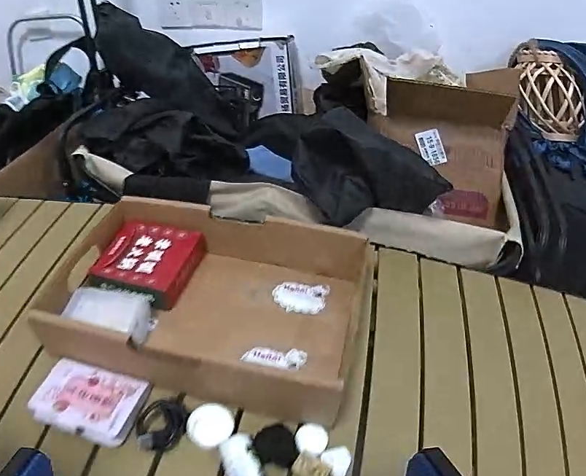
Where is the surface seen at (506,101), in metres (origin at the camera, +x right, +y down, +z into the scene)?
(0.323, -0.216, 0.605)

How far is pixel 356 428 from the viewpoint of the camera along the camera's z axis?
15.37 inches

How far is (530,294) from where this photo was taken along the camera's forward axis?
1.848 ft

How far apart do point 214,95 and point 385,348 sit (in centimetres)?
65.9

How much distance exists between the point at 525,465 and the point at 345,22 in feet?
2.971

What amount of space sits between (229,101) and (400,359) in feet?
2.331

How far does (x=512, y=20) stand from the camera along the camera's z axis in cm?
82.8

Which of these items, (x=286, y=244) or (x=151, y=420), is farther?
(x=286, y=244)

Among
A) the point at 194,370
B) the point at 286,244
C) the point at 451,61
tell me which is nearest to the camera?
the point at 194,370

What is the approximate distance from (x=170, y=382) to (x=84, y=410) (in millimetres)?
85

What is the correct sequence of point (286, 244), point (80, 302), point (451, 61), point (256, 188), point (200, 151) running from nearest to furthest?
point (80, 302) → point (286, 244) → point (256, 188) → point (200, 151) → point (451, 61)

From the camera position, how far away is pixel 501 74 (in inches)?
27.78

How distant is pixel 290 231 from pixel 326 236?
1.64 inches

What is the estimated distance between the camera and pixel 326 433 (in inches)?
14.80

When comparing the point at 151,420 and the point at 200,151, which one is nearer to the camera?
the point at 151,420

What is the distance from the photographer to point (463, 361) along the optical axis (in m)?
0.461

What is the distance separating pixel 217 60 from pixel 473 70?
0.567 m

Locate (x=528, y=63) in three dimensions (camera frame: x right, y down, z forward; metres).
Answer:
(0.502, -0.387, 0.809)

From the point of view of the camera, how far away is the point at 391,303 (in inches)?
20.52

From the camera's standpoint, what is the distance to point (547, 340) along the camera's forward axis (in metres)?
0.497

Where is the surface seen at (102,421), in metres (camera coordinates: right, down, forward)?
(-0.167, 0.158, 0.344)

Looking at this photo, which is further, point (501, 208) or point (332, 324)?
point (501, 208)

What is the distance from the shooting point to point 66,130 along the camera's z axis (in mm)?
730
